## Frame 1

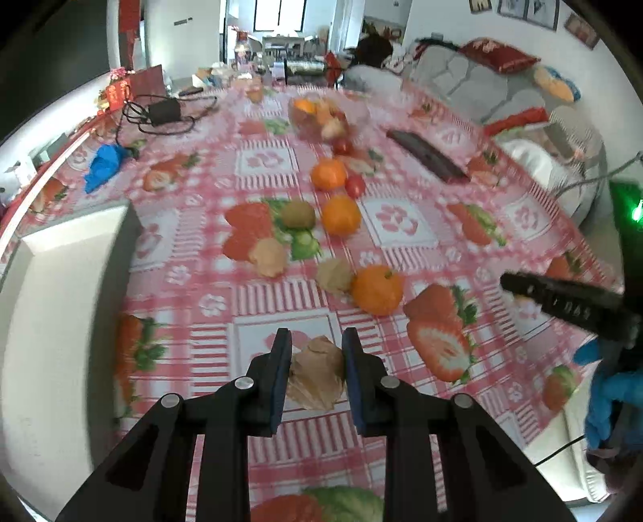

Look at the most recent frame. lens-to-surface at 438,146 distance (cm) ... 40
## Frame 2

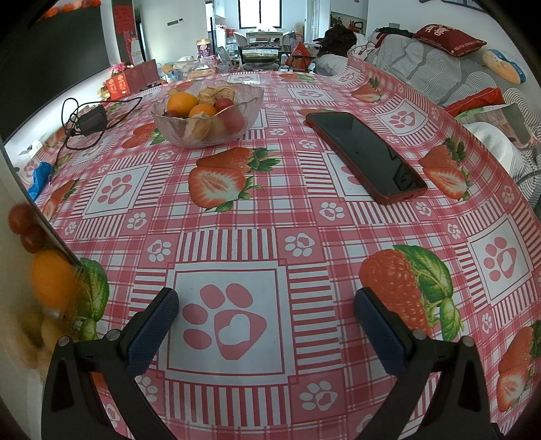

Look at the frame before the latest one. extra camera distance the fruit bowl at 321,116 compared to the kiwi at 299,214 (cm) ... 11
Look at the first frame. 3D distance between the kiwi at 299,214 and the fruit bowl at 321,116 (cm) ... 22
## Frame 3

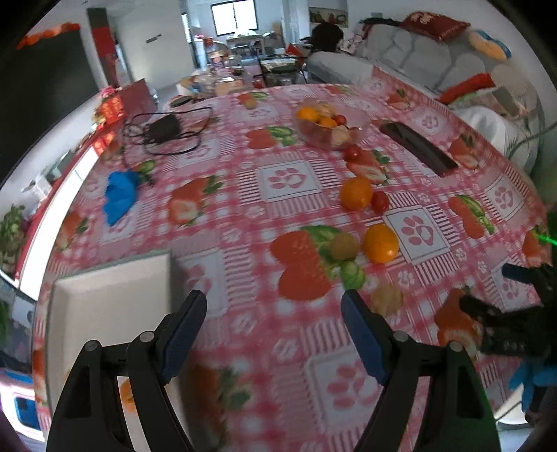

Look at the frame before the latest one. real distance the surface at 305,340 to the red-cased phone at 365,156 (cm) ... 17
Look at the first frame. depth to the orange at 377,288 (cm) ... 16
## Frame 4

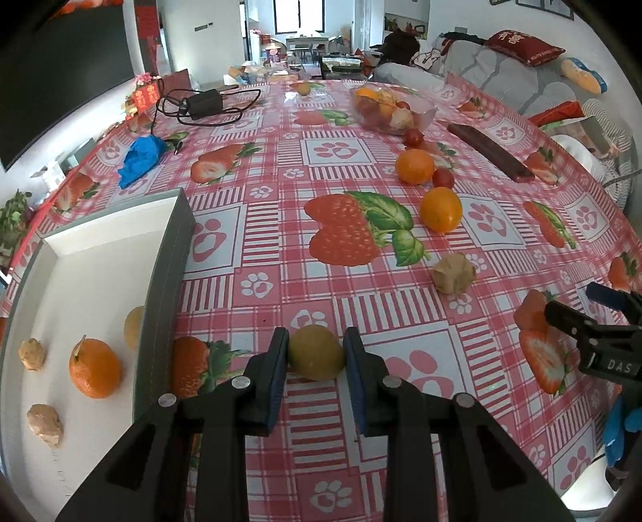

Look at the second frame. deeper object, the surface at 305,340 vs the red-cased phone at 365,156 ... red-cased phone at 365,156
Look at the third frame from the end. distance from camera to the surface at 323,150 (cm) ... 20
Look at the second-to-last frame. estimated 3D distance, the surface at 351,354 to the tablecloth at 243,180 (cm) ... 24
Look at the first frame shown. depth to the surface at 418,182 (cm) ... 29
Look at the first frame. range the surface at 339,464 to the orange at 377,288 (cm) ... 11
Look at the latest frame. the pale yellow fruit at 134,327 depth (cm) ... 10
